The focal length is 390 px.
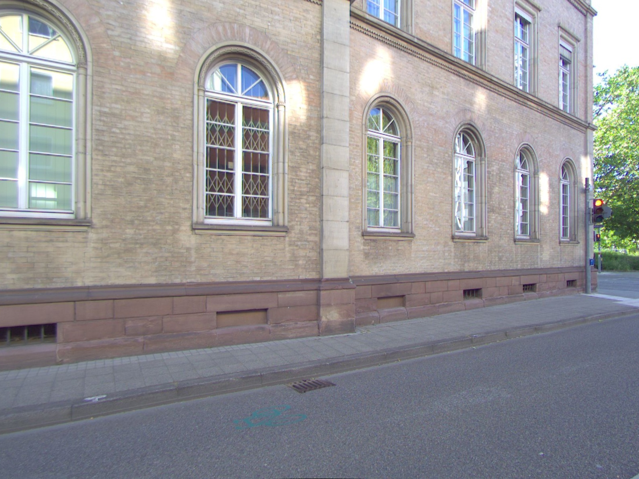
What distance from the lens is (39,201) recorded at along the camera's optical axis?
567 centimetres

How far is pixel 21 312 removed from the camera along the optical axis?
493 cm

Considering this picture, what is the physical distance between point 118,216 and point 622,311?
11.8m

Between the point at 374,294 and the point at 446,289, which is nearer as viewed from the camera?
the point at 374,294

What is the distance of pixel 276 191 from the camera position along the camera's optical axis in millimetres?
6667

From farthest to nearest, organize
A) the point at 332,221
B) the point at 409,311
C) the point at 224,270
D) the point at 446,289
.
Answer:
the point at 446,289, the point at 409,311, the point at 332,221, the point at 224,270

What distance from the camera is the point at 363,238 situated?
793cm

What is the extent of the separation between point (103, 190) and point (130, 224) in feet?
1.80

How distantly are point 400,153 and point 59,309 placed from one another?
271 inches

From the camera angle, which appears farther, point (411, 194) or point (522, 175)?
point (522, 175)

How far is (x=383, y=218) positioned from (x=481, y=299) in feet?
12.1

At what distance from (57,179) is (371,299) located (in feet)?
18.4

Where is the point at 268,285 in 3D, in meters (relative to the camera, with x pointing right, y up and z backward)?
(-0.83, -0.72, -6.45)

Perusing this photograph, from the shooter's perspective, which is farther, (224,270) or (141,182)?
(224,270)

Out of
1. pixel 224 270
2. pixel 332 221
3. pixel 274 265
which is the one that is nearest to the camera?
pixel 224 270

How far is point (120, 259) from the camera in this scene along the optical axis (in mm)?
5500

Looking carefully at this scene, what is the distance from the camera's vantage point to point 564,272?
13441 millimetres

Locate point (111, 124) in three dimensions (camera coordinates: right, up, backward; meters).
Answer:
(-2.86, 1.53, -5.46)

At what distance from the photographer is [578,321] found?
28.7 ft

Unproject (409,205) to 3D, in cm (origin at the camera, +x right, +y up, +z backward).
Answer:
(201, 72, -873)

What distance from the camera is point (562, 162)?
45.9 feet

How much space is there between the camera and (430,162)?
362 inches

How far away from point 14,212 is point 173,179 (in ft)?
6.59
